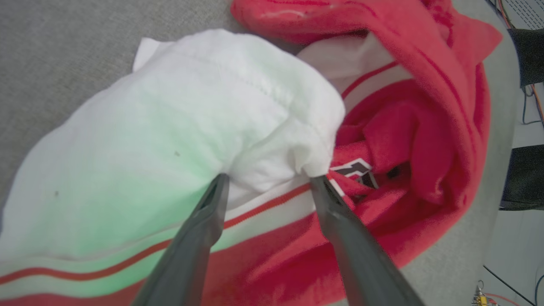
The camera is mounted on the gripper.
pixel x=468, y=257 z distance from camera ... 231 mm
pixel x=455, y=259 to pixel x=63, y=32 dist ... 386 mm
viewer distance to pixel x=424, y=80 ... 98 mm
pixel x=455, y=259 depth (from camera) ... 221 mm
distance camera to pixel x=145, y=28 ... 130 mm
